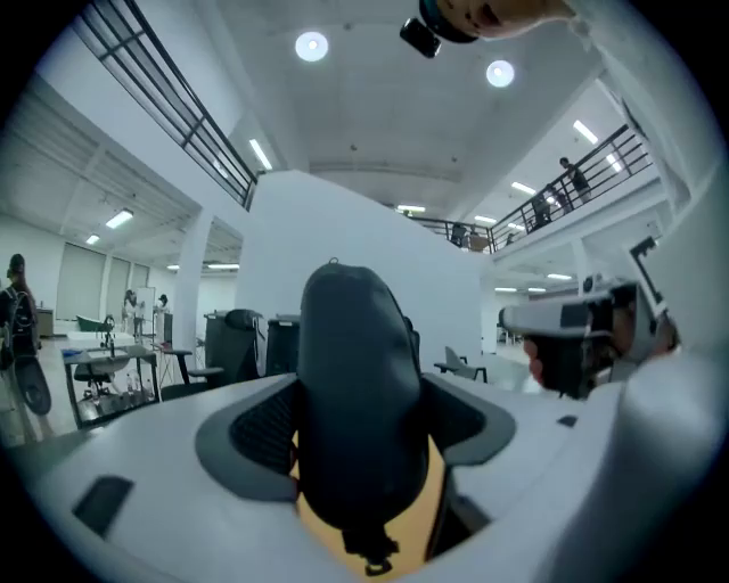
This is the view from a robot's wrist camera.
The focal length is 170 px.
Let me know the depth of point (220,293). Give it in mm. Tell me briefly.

The camera is separated from point (220,293) by 4031 mm.

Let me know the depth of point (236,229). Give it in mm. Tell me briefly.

The camera is separated from point (236,229) by 2167 mm.

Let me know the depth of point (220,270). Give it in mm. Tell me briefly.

The camera is separated from point (220,270) by 3999 mm.

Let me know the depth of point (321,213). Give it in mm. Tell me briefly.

The camera is separated from point (321,213) by 2430 mm.

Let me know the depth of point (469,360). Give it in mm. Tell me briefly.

The camera is separated from point (469,360) by 2253 mm.

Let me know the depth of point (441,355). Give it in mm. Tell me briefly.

The camera is separated from point (441,355) by 2245 mm.

